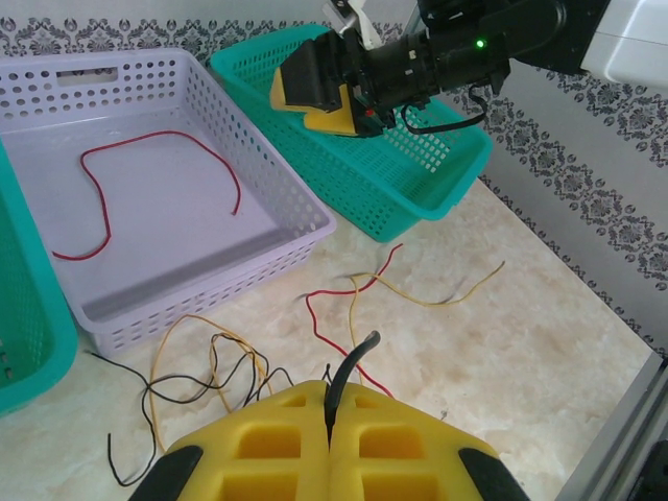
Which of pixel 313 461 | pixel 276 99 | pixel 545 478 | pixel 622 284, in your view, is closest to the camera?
pixel 313 461

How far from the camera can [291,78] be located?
35.9 cm

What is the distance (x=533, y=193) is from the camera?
747 mm

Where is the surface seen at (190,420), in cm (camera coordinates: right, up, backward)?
(-11.8, -14.3, -35.2)

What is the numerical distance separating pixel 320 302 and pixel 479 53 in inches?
11.35

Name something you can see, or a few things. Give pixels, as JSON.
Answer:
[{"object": "black cable", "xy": [352, 360]}]

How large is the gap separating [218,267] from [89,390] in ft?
0.552

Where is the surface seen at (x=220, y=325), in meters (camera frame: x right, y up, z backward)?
(-0.107, -0.072, -0.413)

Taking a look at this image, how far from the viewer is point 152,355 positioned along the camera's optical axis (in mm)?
374

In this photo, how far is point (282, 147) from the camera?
52.9cm

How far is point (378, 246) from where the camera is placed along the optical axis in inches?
21.68

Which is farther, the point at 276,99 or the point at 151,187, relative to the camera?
the point at 151,187

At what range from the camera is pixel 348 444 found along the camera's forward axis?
66 millimetres

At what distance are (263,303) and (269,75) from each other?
366 mm

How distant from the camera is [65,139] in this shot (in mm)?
483

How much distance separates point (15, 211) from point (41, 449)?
0.589ft

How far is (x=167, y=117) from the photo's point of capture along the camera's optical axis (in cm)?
56.2

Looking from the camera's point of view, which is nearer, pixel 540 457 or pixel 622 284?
pixel 540 457
